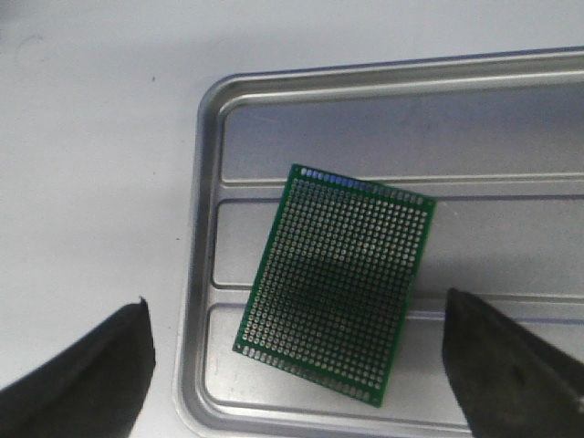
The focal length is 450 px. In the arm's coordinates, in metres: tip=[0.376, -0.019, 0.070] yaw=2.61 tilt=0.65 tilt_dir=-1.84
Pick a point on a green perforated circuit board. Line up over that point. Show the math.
Green perforated circuit board: at (336, 282)
Spot straight below the gripper: (331, 330)
Error right in the picture ≈ 0.003 m
Error up in the picture ≈ 0.018 m
Picture right, in the arm's axes = (cos(yaw), sin(yaw)) = (cos(2.61), sin(2.61)) = (-0.862, 0.507)
Picture up, in the arm's axes = (-sin(yaw), cos(yaw)) = (-0.507, -0.862)
Move = error right · picture right + error up · picture up = 0.003 · (-0.862, 0.507) + 0.018 · (-0.507, -0.862) = (-0.012, -0.014) m
Target = tip + move = (0.376, -0.019) + (-0.012, -0.014) = (0.364, -0.033) m
Distance to move = √((-0.012)² + (-0.014)²) = 0.018 m
Already lined up (within 0.02 m)? 0.018 < 0.02, so yes
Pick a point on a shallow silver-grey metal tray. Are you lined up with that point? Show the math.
Shallow silver-grey metal tray: at (205, 274)
Spot straight below the gripper: (331, 330)
Error right in the picture ≈ -0.052 m
Error up in the picture ≈ 0.024 m
Picture right, in the arm's axes = (cos(yaw), sin(yaw)) = (cos(2.61), sin(2.61)) = (-0.862, 0.507)
Picture up, in the arm's axes = (-sin(yaw), cos(yaw)) = (-0.507, -0.862)
Move = error right · picture right + error up · picture up = -0.052 · (-0.862, 0.507) + 0.024 · (-0.507, -0.862) = (0.033, -0.047) m
Target = tip + move = (0.376, -0.019) + (0.033, -0.047) = (0.409, -0.066) m
Distance to move = √(0.033² + (-0.047)²) = 0.057 m
Lined up (within 0.02 m)? 0.057 ≥ 0.02, so no
